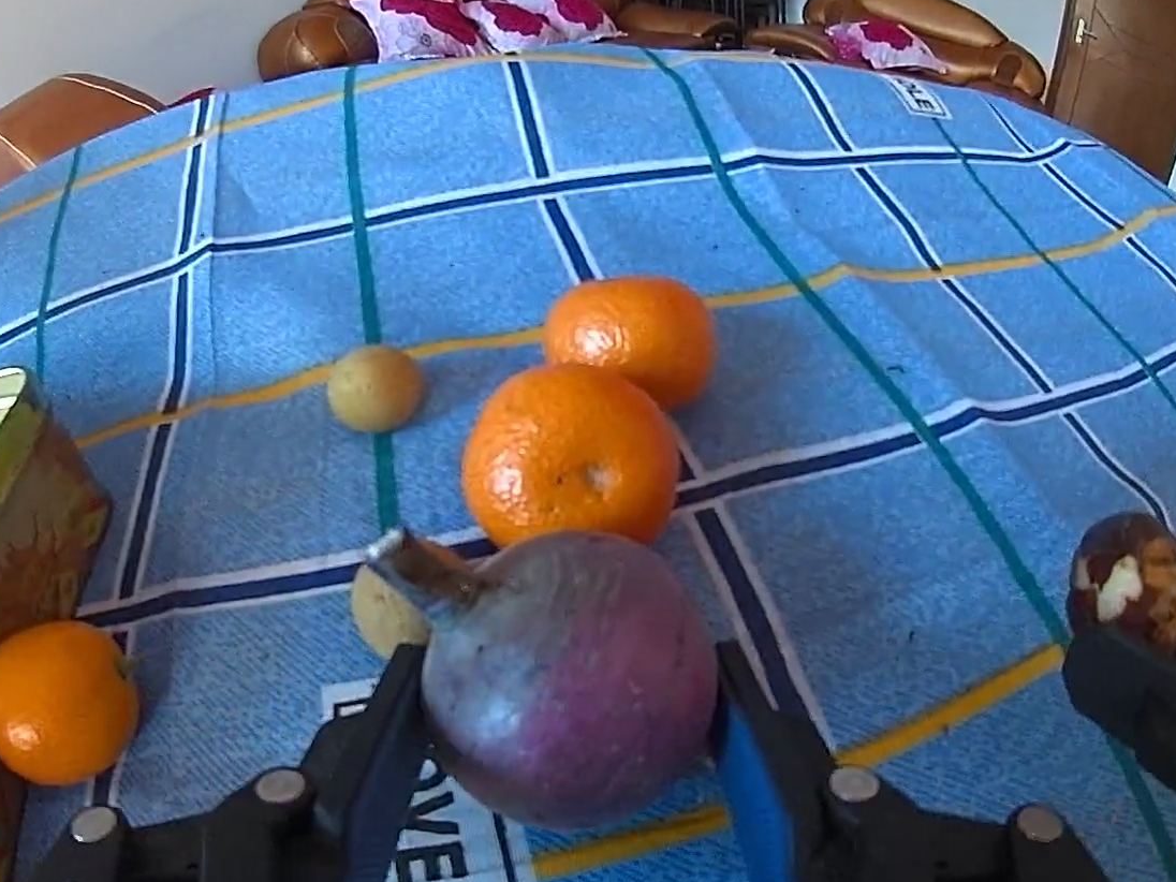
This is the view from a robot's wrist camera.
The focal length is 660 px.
### Suppose the planner mirrors the frame horizontally. Which side, right or left, holds the blue checked cloth at (909, 362)?
(A) right
(B) left
(B) left

### To push the blue checked cloth at (909, 362) off the nearer of the photo's left and right edges, which side of it do I poke, right or left?
(A) right
(B) left
(B) left

